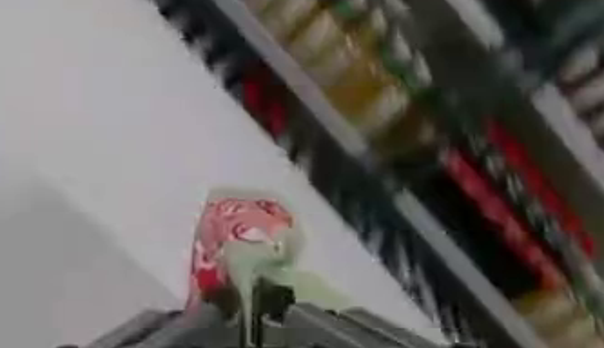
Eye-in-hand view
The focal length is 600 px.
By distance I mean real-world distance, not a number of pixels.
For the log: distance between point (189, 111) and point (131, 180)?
It comes to 14.9 cm.
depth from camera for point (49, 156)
Close to 29.7 cm.
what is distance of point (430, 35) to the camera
Maybe 156.5 cm.
